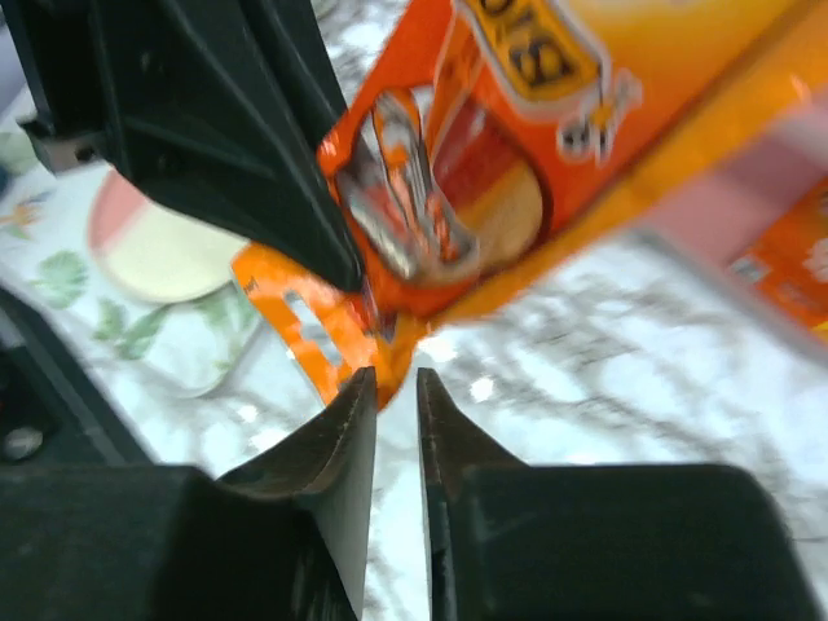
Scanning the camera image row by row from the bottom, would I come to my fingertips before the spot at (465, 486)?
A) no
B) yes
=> A)
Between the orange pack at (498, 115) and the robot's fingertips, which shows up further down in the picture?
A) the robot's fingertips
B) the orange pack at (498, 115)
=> A)
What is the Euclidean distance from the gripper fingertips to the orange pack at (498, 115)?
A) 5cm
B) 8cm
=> B)
